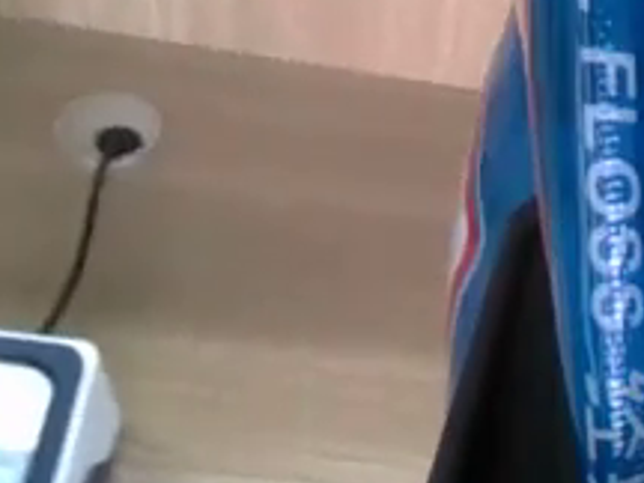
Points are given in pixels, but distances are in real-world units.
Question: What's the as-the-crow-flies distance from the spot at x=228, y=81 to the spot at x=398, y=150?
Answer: 11.4 centimeters

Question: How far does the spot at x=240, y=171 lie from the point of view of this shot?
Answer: 59.2 centimeters

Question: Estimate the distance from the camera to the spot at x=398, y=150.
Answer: 61.4 centimeters

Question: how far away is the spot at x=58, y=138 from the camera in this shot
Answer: 59.8 centimeters

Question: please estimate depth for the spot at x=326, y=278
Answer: 55.0 centimeters

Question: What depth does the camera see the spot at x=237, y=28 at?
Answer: 63.0 centimeters

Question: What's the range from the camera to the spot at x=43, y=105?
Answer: 61.3 centimeters

